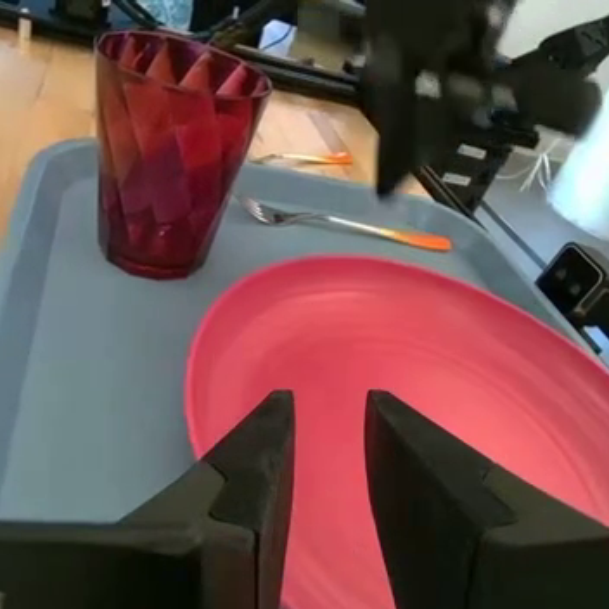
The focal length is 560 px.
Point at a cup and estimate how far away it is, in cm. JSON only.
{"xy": [184, 96], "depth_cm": 25.7}
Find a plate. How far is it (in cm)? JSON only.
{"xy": [333, 327], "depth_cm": 32.6}
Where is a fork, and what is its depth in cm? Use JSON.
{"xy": [267, 215], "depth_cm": 43.1}
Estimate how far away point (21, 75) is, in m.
0.523
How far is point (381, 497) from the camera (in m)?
0.091
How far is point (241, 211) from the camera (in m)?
0.429
